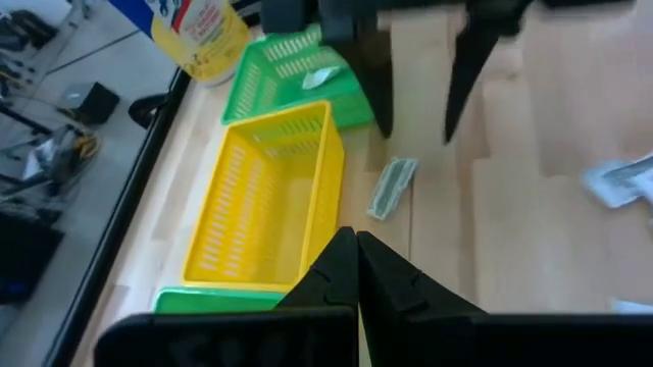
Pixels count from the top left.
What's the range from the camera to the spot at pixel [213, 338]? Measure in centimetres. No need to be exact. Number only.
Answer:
4
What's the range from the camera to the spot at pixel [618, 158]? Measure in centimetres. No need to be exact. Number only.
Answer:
21
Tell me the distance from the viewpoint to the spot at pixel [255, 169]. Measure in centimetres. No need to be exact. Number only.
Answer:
33
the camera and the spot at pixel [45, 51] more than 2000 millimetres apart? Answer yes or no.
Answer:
Yes.
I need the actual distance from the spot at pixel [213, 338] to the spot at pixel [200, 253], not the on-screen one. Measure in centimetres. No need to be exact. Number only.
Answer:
25
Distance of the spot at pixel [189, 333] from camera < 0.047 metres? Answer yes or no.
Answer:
Yes.
